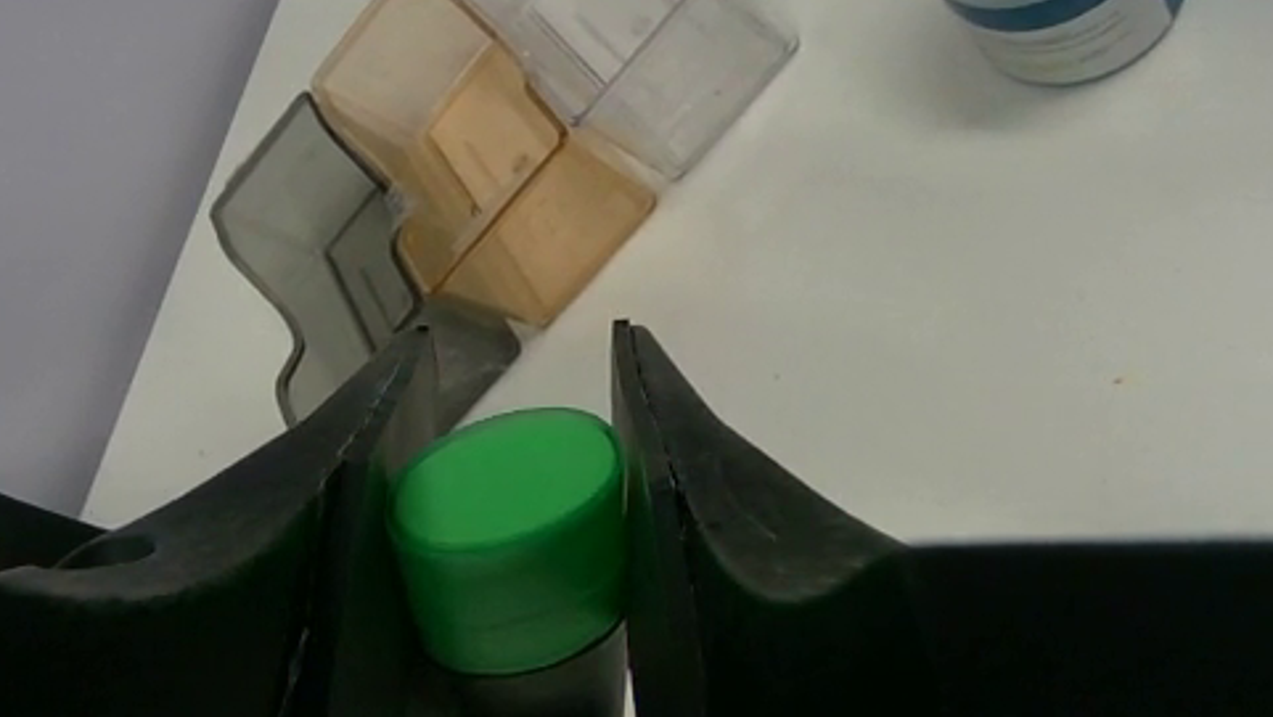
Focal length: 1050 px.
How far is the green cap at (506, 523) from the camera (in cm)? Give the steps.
Actual span: about 3.0 cm
Opposite edges: (503, 414), (511, 674)
Span in pixels = sqrt((511 - 503)^2 + (674 - 414)^2) = 260 px
Depth = focal length * actual span / span in pixels = 1050 * 3.0 / 260 = 12.1 cm
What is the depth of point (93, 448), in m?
0.641
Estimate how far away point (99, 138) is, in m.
0.624
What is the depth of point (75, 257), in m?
0.621
